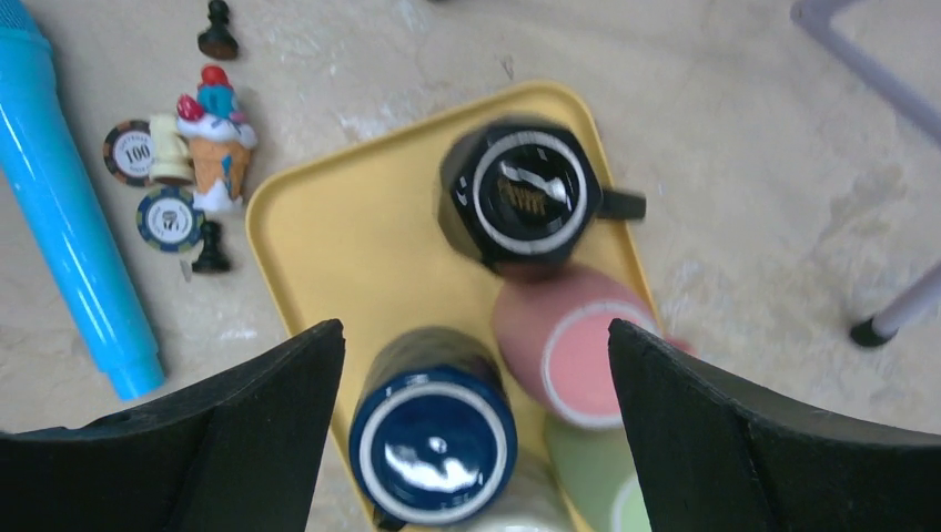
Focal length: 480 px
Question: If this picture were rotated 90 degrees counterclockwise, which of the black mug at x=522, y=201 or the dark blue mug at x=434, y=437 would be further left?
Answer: the black mug

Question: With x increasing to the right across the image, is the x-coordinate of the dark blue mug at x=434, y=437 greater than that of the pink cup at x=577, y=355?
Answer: no

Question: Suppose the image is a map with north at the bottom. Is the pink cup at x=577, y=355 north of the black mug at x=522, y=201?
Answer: yes

